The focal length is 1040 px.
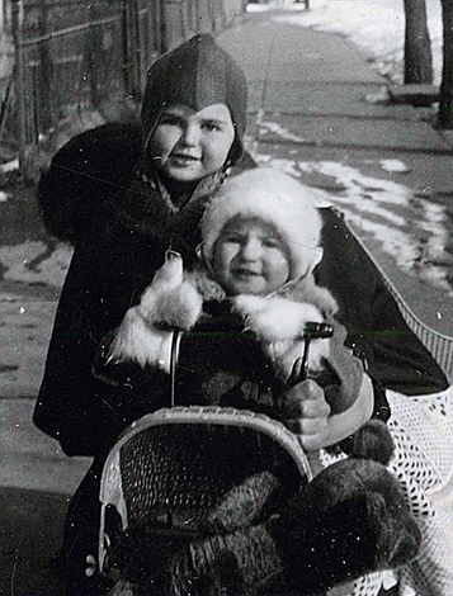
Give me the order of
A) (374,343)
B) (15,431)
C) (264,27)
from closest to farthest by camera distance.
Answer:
(374,343) → (15,431) → (264,27)

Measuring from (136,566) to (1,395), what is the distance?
6.15ft

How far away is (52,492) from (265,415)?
4.50ft

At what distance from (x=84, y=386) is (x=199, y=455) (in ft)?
1.40

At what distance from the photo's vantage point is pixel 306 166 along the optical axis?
4.07m

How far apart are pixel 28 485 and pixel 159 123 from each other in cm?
140

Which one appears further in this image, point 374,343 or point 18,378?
point 18,378

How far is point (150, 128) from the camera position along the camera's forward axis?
2422 mm

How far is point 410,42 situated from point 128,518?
243cm

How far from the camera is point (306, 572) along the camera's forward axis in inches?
74.9

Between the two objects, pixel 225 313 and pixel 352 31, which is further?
pixel 352 31

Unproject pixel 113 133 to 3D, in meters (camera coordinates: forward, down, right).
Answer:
(2.70, -0.43, -0.29)

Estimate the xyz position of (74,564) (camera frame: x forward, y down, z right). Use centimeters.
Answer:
(262, 67, -38)

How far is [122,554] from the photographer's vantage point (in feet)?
6.64

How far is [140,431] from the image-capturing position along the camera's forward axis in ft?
6.87

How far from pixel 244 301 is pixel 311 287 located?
0.17 meters

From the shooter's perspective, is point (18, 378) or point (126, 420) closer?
point (126, 420)

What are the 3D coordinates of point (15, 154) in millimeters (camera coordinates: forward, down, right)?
(6081, -844, -1234)

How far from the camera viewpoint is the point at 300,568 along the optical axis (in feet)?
6.24

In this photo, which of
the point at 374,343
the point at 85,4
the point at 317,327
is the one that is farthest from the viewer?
the point at 85,4

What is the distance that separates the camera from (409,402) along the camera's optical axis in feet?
8.15

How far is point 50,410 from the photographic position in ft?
8.25

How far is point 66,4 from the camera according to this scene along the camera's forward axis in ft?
21.7
